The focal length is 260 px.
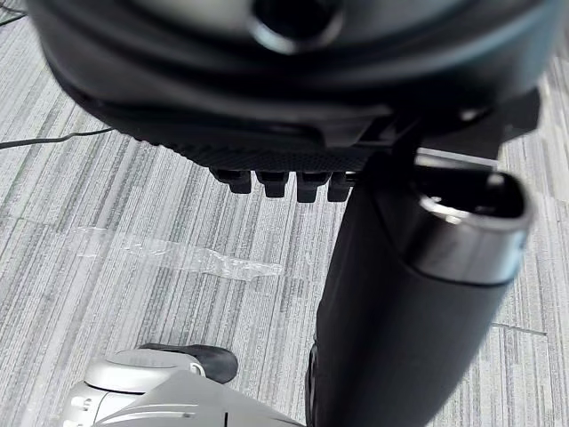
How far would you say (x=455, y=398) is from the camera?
621mm

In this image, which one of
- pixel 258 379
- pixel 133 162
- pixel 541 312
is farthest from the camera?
pixel 541 312

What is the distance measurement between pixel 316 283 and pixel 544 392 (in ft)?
2.318

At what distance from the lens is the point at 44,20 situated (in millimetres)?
40

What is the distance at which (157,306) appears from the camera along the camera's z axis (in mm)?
537

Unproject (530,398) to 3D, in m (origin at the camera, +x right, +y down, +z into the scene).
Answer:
(0.615, 0.453, 0.683)

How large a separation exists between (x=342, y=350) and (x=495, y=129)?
0.147 ft

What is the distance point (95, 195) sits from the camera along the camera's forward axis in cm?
57.1

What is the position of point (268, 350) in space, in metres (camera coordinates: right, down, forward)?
(-0.057, 0.261, 0.559)

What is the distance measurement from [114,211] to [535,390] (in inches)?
44.84

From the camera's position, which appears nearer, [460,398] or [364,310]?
[364,310]

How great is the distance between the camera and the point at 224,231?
602mm

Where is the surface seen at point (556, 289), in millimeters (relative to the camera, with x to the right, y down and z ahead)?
(821, 200, 829)

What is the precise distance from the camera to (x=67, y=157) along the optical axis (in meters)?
0.579

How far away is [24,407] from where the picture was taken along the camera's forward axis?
0.445 meters

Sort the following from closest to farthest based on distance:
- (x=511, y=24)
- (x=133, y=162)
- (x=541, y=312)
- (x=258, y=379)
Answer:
(x=511, y=24) → (x=258, y=379) → (x=133, y=162) → (x=541, y=312)

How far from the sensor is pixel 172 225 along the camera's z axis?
1.916 ft

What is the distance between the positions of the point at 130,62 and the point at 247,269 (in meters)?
0.571

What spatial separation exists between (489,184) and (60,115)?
0.861 m

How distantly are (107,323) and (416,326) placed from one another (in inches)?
24.93

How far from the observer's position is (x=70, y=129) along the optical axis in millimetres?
619

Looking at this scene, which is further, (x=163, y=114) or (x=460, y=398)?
(x=460, y=398)

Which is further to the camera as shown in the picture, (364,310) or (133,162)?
(133,162)
